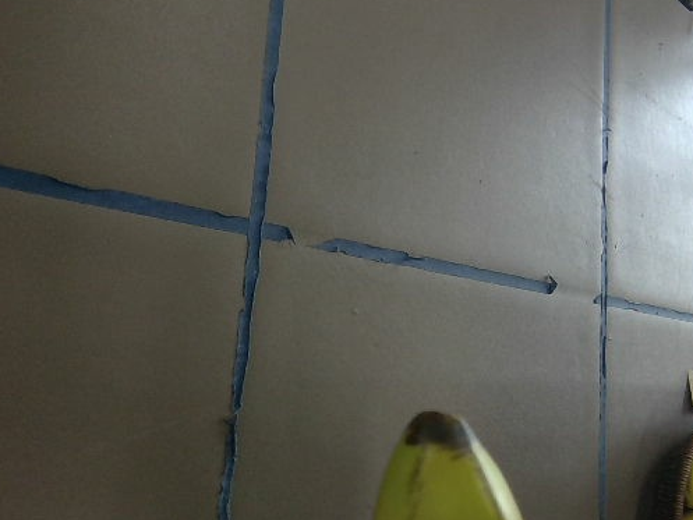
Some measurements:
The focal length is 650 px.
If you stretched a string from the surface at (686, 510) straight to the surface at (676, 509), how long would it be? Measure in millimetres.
38mm

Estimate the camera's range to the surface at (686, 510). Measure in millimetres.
634mm

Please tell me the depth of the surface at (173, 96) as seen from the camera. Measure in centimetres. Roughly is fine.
35cm

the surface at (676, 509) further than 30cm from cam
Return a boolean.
true

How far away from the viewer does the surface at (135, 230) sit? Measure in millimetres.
336mm

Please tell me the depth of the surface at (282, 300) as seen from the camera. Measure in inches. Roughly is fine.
15in

